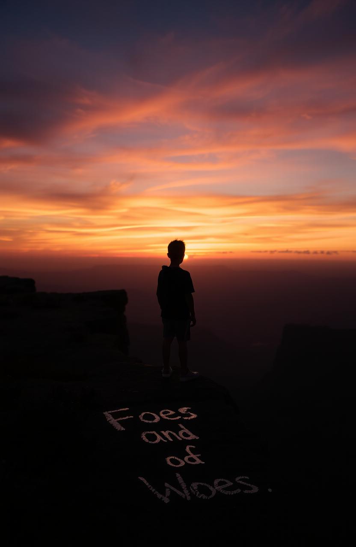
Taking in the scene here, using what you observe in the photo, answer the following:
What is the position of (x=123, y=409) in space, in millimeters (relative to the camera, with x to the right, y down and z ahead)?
(-910, 2250, 5812)

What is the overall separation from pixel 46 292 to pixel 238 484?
20.0 meters

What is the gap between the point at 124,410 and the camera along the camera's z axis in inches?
226

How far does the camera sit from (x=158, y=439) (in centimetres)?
483

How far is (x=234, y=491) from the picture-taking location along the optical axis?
3.81 metres

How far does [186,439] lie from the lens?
485 centimetres

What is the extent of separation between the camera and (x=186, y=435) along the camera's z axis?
16.3 ft

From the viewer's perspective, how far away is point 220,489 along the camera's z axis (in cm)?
383

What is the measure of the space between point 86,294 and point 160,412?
1514cm

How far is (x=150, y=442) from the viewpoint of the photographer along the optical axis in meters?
4.72

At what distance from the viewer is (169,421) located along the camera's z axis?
17.7 ft

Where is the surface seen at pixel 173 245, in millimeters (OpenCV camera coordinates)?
(-99, -553, 7039)

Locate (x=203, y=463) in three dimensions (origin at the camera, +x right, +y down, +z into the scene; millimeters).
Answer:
(318, 2333, 4316)

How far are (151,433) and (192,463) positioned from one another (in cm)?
90

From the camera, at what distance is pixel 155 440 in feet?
15.8

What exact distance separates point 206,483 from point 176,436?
1063 millimetres

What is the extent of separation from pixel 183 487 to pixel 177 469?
324mm

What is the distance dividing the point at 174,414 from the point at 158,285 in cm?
264
